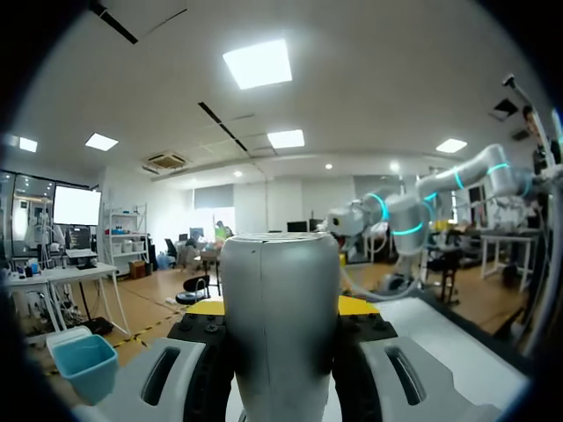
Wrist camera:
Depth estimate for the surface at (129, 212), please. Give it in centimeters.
~326 cm
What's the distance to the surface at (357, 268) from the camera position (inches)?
~57 in
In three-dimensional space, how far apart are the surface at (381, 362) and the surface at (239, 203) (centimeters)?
~499 cm
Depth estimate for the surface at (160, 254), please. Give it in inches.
~161 in
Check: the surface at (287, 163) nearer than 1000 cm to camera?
Yep
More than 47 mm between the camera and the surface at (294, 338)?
Yep
